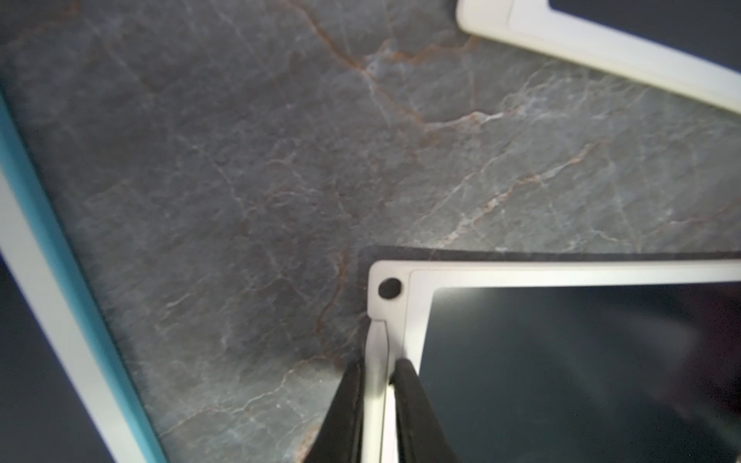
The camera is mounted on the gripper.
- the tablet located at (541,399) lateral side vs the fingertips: right
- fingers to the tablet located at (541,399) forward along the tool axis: 0.5 cm
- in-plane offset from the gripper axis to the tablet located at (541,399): right: 7.3 cm, down: 2.3 cm
